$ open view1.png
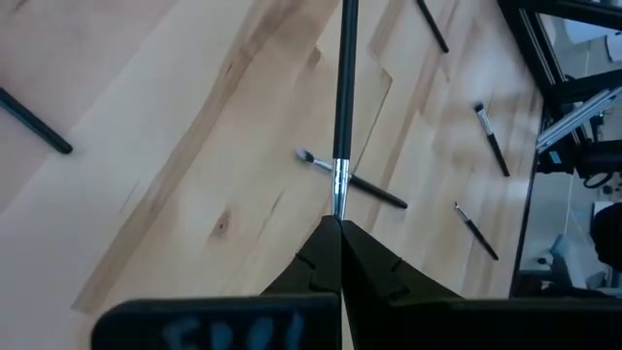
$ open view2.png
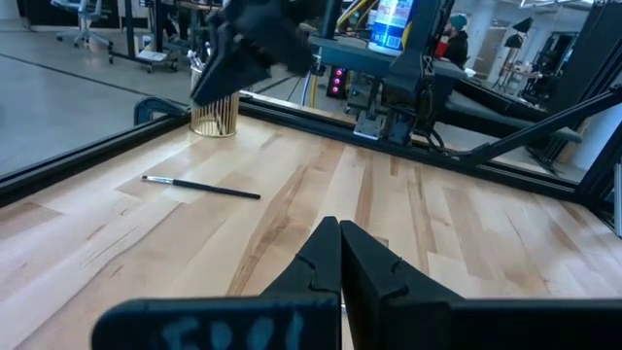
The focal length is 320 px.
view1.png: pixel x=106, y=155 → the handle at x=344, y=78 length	12.8cm
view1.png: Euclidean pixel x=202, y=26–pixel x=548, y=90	62.0cm
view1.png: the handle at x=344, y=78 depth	11.7cm
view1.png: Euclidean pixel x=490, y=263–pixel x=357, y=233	42.3cm
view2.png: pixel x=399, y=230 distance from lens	38.3cm
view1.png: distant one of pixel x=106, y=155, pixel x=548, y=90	Pixel x=548, y=90
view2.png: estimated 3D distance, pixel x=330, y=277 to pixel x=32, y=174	38.2cm
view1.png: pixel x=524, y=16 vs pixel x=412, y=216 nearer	Pixel x=412, y=216
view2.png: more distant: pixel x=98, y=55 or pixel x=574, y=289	Pixel x=98, y=55
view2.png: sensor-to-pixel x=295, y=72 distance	25.4cm
